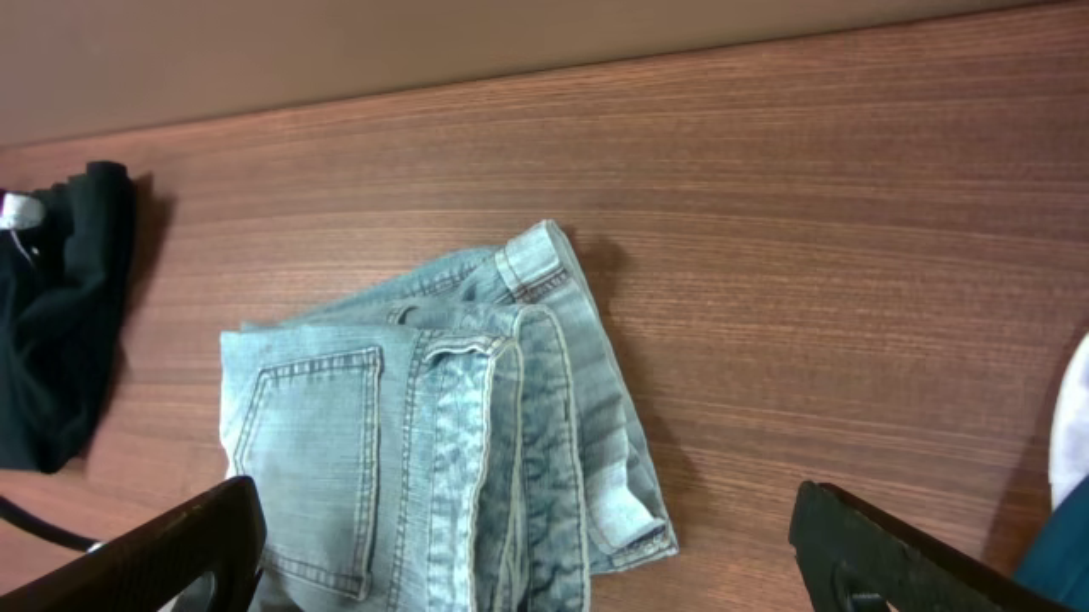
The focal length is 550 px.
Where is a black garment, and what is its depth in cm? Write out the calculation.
Pixel: (65, 257)
Edge pixels: (67, 184), (67, 459)
Size in pixels = 459 − 184 = 275 px
Physical size ≈ 24.4 cm
Distance from the camera = focal length × physical size ÷ size in pixels = 550 × 24.4 ÷ 275 = 48.8 cm
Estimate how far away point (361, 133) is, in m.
0.424
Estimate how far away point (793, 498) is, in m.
0.270
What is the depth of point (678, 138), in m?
0.332
